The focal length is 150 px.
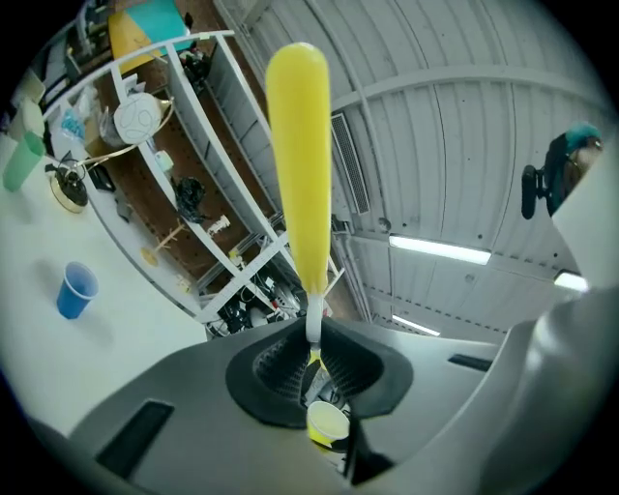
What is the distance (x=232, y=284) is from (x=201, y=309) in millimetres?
329

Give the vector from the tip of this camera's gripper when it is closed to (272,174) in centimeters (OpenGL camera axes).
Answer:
(-43.1, 81.4, -132.4)

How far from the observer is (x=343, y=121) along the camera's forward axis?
1326 mm

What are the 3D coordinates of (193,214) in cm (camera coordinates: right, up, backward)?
(-78.1, 21.1, -80.1)

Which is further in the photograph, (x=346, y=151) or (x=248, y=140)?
(x=346, y=151)

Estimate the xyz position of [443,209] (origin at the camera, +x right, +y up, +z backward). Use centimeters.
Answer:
(164.5, 46.1, -144.1)

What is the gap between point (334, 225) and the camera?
270.7 centimetres

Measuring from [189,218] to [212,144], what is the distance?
1.773 ft

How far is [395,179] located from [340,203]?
0.819 m

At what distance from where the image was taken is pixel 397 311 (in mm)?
3789

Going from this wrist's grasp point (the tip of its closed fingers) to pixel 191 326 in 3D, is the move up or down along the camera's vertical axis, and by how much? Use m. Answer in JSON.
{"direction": "down", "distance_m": 0.266}

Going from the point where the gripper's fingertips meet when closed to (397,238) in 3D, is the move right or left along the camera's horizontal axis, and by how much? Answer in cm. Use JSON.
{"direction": "right", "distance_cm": 108.9}

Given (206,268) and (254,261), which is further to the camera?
(206,268)

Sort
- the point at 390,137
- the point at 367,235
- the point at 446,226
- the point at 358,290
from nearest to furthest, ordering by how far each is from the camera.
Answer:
1. the point at 390,137
2. the point at 446,226
3. the point at 367,235
4. the point at 358,290

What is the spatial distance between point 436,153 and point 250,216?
6.852ft

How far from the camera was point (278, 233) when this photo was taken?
1666 mm

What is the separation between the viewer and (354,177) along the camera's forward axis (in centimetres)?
171.4

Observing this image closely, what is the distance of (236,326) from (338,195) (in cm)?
198.7

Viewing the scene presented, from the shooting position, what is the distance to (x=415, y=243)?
1574 mm

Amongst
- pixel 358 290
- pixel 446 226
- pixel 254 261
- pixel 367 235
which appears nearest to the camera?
pixel 254 261

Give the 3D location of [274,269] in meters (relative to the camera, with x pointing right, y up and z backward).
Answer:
(-0.550, -0.338, -2.065)

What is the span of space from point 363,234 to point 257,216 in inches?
77.57

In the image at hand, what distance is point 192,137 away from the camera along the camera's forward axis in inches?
40.02

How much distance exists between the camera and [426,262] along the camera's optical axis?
2.141 meters

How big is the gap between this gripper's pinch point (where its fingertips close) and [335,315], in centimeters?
397.6

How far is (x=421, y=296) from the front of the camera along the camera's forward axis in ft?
8.920

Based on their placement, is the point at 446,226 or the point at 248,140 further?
the point at 446,226
